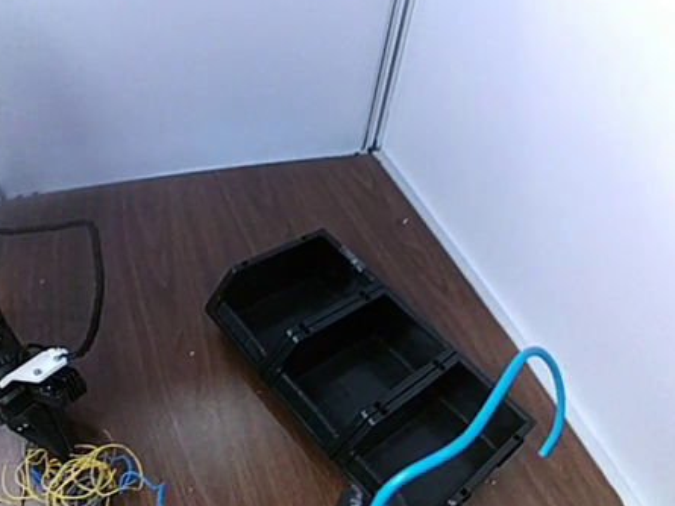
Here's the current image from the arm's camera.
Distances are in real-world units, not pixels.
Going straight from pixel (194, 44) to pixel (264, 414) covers 569 millimeters.
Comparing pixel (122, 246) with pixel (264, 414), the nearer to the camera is pixel (264, 414).
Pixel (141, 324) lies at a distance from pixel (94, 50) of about 427 millimeters.
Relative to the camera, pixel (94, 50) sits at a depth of 691 millimeters.
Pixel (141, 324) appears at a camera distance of 610 millimeters.
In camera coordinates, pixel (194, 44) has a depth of 756 millimeters.
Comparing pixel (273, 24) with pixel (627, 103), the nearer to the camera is pixel (627, 103).
